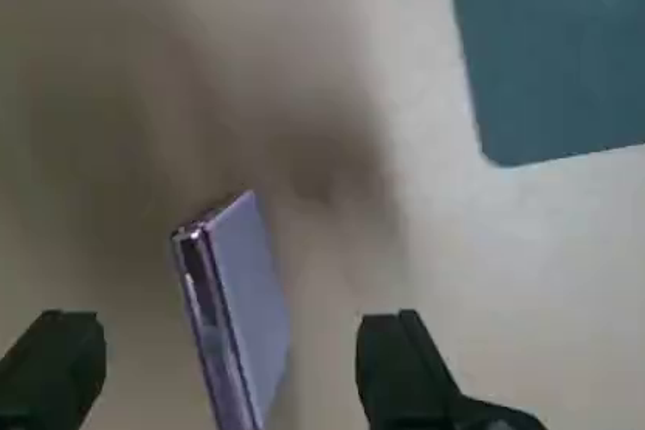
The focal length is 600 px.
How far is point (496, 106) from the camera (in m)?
0.26
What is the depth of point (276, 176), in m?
0.28
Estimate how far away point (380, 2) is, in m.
0.27
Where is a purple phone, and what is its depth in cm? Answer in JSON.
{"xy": [231, 289], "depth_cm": 20.1}
